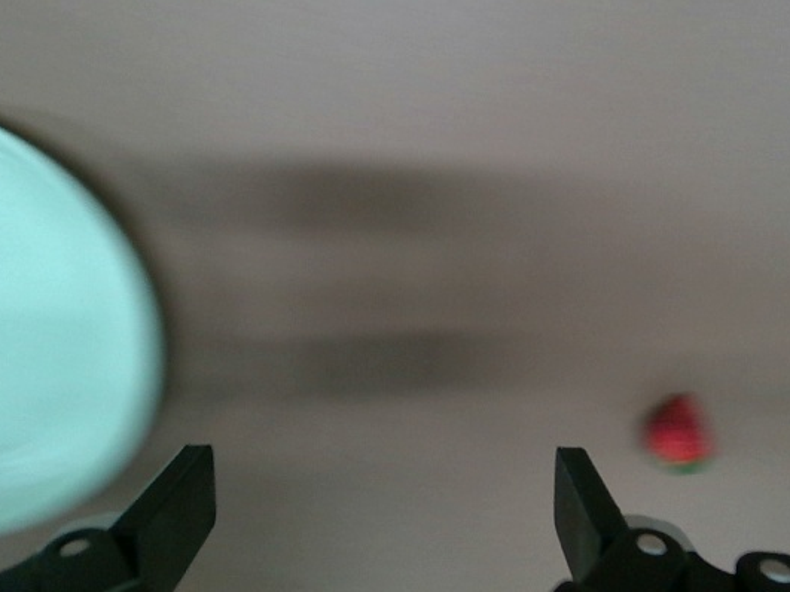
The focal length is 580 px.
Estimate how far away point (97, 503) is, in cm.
29.2
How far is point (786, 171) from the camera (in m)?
0.274
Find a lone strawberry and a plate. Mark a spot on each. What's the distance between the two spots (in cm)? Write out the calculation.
Lone strawberry: at (677, 432), depth ≈ 29.9 cm
Plate: at (31, 369), depth ≈ 26.4 cm
Difference across the image ≈ 31.6 cm
Depth difference = 29.9 - 26.4 = 3.5 cm
Distance = √(difference across the image² + depth difference²) = √(31.6² + 3.5²) = 31.8 cm
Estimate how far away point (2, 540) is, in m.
0.292
